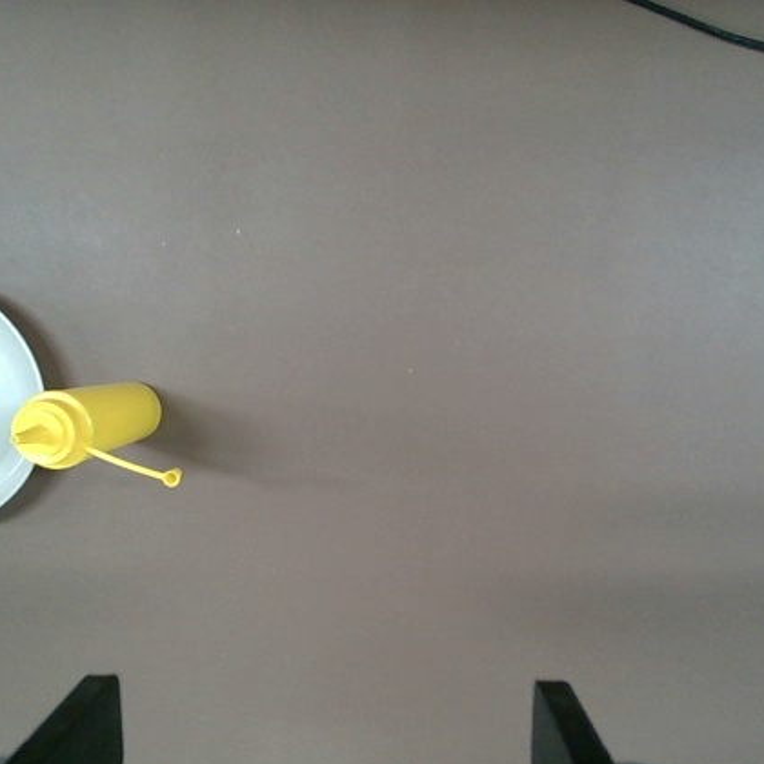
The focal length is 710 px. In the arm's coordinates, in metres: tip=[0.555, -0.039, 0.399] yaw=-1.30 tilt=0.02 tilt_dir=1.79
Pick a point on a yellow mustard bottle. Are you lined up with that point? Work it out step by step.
Yellow mustard bottle: pixel (93, 421)
Where the gripper would land: (371, 456)
Gap right in the image: about -0.168 m
Gap up in the image: about 0.042 m
Image right, in the arm's axes = (cos(yaw), sin(yaw)) = (cos(-1.30), sin(-1.30)) = (0.267, -0.964)
Image up, in the arm's axes = (-sin(yaw), cos(yaw)) = (0.964, 0.267)
Move = gap right * image right + gap up * image up = -0.168 * (0.267, -0.964) + 0.042 * (0.964, 0.267) = (-0.004, 0.173) m
Goal = tip + move = (0.555, -0.039) + (-0.004, 0.173) = (0.551, 0.134) m
Length of the move = sqrt((-0.004)^2 + 0.173^2) = 0.173 m
Lined up (within 0.02 m)? 0.173 >= 0.02, so no
